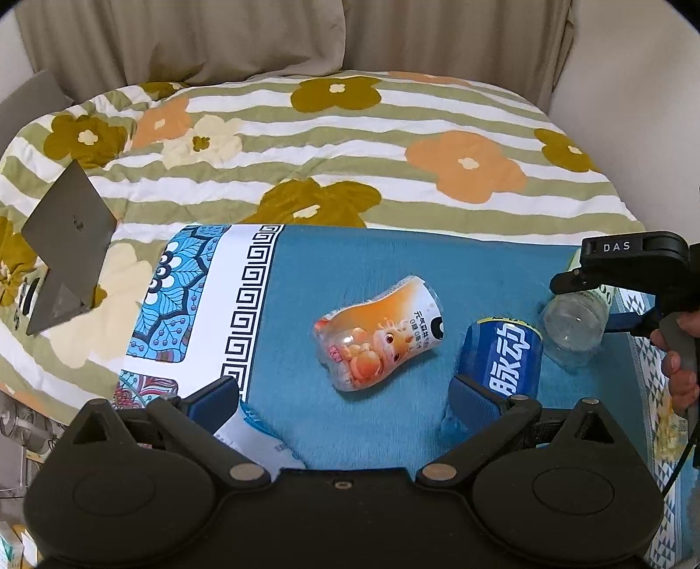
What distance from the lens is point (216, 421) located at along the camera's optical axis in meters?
0.12

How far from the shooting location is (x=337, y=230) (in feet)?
1.12

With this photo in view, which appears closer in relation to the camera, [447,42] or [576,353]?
[576,353]

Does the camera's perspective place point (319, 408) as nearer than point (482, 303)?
Yes

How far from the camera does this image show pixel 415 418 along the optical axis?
23.4 centimetres

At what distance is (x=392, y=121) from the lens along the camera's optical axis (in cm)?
74.4

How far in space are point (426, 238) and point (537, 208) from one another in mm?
443

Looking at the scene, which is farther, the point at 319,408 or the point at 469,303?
the point at 469,303

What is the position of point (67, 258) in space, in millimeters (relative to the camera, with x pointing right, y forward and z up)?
(-500, 429, 83)

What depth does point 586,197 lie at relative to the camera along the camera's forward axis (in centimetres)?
59.2

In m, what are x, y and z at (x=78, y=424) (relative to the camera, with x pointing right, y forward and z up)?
(-0.078, 0.067, -0.035)

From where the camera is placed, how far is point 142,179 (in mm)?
672

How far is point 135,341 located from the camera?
0.857 feet

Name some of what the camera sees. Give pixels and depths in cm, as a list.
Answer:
- grey laptop stand (66, 245): 43.1 cm
- orange cartoon cup (381, 333): 20.9 cm
- blue cup (508, 355): 19.3 cm
- flowered quilt (350, 145): 69.6 cm
- white cup (258, 438): 18.1 cm

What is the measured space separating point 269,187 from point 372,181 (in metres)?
0.22

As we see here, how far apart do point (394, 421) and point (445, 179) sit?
0.57 m

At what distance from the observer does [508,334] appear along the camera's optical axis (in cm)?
20.1

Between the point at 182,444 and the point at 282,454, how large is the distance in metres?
0.12
